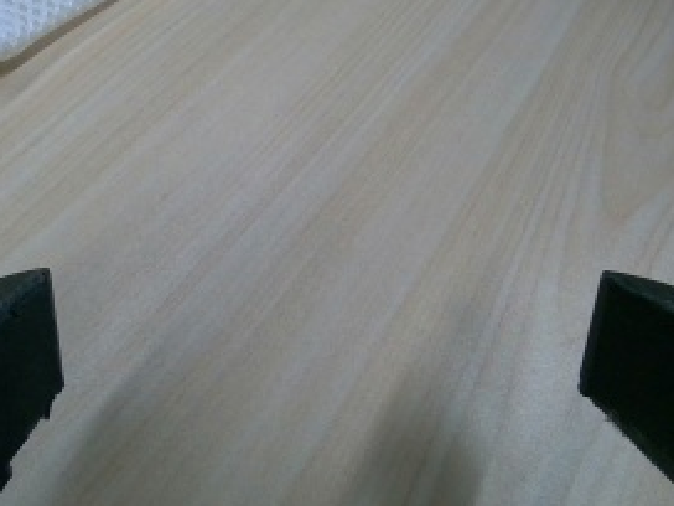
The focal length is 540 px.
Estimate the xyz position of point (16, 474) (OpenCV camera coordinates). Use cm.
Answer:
(-6.3, 4.4, 9.8)

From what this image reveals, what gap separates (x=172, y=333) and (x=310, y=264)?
38 mm

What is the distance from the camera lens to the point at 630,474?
124mm

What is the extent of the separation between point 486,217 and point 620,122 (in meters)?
0.063

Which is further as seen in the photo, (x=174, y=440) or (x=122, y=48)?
(x=122, y=48)

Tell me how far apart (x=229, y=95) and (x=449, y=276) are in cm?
8.1

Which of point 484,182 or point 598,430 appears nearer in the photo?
point 598,430

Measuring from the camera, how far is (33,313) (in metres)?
0.073

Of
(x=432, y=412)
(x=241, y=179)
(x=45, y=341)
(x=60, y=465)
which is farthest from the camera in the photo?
(x=241, y=179)

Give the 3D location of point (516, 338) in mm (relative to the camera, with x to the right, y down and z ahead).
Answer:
(42, 20, 134)

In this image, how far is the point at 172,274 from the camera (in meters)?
0.125

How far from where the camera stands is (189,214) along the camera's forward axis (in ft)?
0.438

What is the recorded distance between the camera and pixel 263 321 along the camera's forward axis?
12.4 cm

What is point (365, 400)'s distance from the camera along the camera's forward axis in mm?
120

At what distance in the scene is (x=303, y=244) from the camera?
5.34 inches

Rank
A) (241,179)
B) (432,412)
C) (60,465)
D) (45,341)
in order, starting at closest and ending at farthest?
(45,341) < (60,465) < (432,412) < (241,179)

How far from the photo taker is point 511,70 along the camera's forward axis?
0.182m

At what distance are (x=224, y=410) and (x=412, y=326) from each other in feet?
0.158

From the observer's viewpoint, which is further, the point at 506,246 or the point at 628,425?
the point at 506,246

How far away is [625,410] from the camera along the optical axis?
8.9cm

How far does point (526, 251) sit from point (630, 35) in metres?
0.108

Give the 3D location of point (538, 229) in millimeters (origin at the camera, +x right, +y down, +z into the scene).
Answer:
(54, -6, 152)

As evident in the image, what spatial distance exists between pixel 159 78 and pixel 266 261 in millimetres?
68
